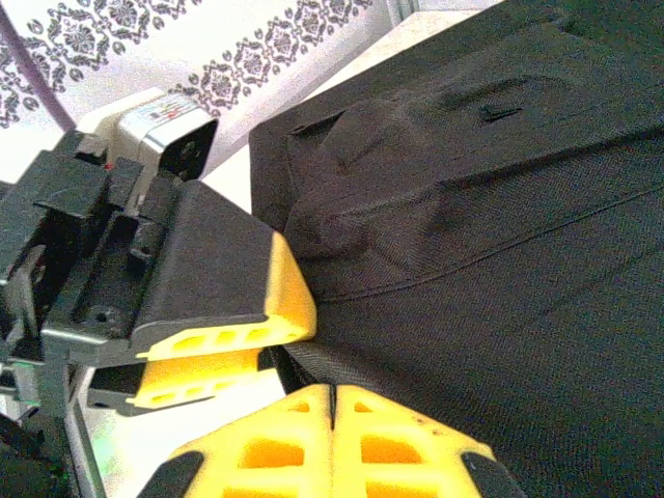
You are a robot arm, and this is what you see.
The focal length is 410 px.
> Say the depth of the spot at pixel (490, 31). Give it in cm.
30.6 cm.
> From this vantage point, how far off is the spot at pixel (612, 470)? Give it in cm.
11.2 cm from the camera.
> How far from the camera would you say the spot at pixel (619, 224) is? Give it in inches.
I'd say 6.1 in.
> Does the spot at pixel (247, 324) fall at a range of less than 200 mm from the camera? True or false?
true
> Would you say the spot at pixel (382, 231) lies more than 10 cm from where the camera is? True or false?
true
